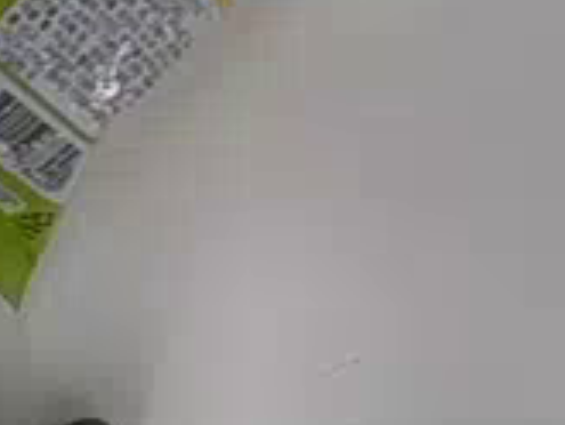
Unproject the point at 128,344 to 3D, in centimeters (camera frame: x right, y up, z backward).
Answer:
(-5.7, -4.8, -27.1)

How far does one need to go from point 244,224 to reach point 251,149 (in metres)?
0.029

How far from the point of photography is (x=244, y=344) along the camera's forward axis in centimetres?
29.8

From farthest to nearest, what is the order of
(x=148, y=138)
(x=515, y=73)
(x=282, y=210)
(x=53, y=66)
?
1. (x=515, y=73)
2. (x=282, y=210)
3. (x=148, y=138)
4. (x=53, y=66)

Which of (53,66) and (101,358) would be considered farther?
(101,358)

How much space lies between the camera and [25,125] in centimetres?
20.4

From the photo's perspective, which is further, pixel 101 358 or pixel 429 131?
pixel 429 131

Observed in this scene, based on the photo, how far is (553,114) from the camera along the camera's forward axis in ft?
1.150

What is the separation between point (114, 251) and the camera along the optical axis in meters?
0.258

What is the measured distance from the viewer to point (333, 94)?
0.288 meters

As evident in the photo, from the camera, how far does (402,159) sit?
1.029ft

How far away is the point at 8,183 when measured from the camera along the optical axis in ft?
0.696

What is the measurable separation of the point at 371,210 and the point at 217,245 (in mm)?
70

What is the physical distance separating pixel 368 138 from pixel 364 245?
4.5 cm

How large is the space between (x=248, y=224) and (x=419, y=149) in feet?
0.268

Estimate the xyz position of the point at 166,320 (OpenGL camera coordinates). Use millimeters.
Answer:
(-44, -40, -277)

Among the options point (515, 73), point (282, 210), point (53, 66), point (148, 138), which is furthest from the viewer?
point (515, 73)

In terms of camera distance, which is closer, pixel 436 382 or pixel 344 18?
pixel 344 18

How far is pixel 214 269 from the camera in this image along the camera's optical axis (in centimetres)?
28.2

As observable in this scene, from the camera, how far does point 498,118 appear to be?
0.335m

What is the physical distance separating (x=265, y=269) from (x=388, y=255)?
2.32 inches

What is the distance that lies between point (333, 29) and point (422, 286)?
123 millimetres

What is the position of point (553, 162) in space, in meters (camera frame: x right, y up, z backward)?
(0.120, 0.023, -0.359)
